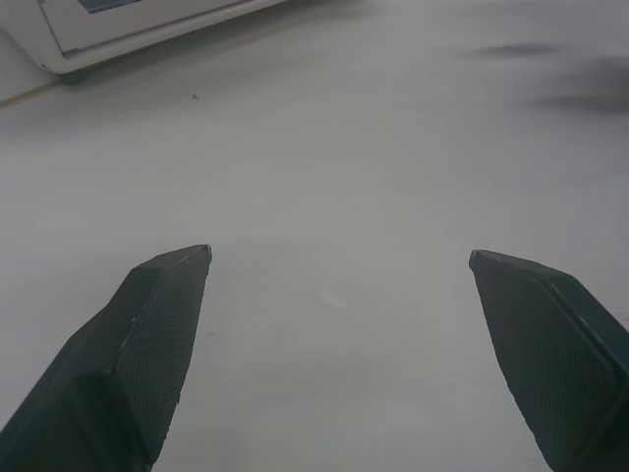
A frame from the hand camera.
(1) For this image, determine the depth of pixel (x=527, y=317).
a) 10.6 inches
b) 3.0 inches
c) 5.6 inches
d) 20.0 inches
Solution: b) 3.0 inches
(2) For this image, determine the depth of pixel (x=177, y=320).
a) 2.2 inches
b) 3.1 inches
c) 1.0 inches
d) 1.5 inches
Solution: b) 3.1 inches
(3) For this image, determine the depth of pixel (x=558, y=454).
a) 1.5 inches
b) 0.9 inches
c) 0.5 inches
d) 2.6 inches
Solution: d) 2.6 inches
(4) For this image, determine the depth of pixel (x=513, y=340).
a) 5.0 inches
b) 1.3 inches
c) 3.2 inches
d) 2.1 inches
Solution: c) 3.2 inches
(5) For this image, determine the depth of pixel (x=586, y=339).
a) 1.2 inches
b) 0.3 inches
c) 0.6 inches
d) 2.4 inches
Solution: d) 2.4 inches
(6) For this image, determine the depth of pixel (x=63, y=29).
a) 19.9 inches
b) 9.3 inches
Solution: b) 9.3 inches
